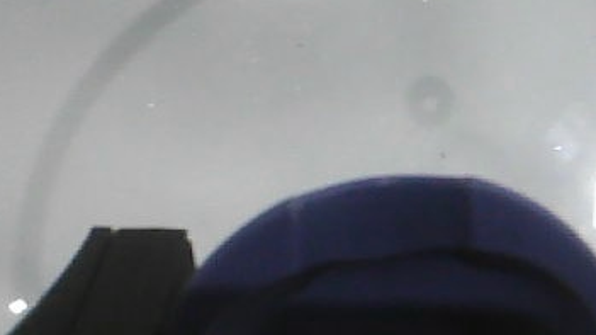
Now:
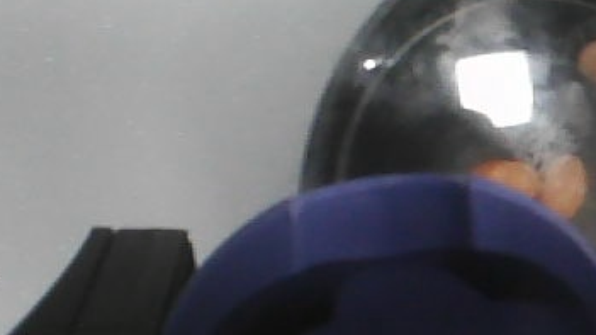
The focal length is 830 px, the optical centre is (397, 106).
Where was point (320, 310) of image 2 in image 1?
on the gripper
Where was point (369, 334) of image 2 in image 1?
moved
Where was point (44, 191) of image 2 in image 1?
out of view
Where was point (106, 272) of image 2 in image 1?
on the gripper
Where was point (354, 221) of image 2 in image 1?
moved
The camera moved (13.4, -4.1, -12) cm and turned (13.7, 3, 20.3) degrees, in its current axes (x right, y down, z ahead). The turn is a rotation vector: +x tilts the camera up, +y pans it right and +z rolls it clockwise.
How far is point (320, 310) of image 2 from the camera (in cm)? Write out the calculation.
Same point in image 1: it moves with the camera, so can't triangulate
Estimated depth ≈ 9.0 cm
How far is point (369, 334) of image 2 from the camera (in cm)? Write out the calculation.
Same point in image 1: it moved, so can't triangulate
Estimated depth ≈ 9.2 cm
